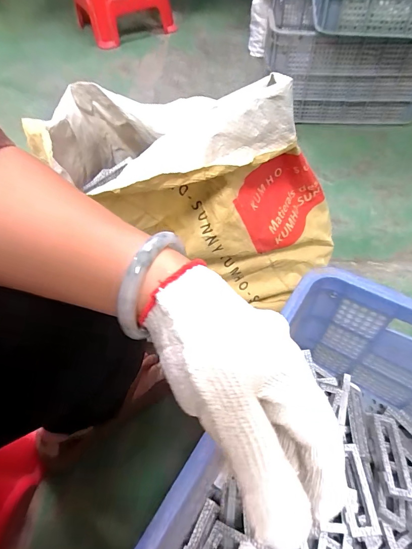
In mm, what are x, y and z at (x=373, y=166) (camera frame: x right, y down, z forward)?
(520, -334, 1000)

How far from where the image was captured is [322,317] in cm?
52.0

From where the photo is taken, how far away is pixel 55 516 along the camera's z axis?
557 mm

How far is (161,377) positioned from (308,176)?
42.5cm

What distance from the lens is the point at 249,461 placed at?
160 mm

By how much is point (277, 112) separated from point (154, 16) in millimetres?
1553

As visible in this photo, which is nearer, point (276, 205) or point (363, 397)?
point (276, 205)

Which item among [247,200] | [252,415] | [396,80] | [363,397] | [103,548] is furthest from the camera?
[396,80]

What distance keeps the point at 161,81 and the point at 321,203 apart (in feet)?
3.358

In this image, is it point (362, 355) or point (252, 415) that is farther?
point (362, 355)

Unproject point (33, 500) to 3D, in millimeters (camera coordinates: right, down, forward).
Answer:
(-272, 362, 573)

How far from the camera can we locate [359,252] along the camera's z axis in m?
0.804

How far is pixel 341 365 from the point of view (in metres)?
0.595

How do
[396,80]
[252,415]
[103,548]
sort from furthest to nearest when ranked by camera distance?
[396,80], [103,548], [252,415]

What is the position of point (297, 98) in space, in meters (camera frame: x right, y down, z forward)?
(0.305, -0.570, 1.064)

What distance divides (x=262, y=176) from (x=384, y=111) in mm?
880

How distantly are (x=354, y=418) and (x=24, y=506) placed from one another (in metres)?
0.542

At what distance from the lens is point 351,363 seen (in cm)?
57.7

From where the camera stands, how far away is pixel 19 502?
0.547m

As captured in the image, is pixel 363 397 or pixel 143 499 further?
pixel 363 397

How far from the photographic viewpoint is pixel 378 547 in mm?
480

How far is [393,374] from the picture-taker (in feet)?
1.734

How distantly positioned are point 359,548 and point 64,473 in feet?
1.528
